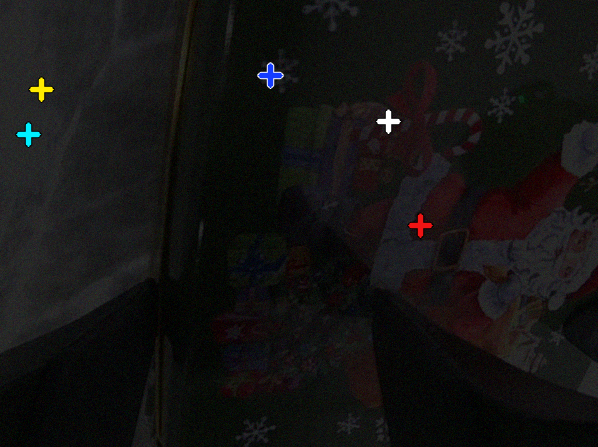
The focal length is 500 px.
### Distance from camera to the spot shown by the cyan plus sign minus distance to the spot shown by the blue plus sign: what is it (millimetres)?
46mm

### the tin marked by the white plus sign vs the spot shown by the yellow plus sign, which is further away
the spot shown by the yellow plus sign

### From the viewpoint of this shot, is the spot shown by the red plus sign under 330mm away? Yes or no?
yes

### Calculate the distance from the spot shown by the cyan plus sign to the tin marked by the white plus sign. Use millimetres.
115mm

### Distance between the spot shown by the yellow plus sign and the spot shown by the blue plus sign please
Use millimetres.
86mm

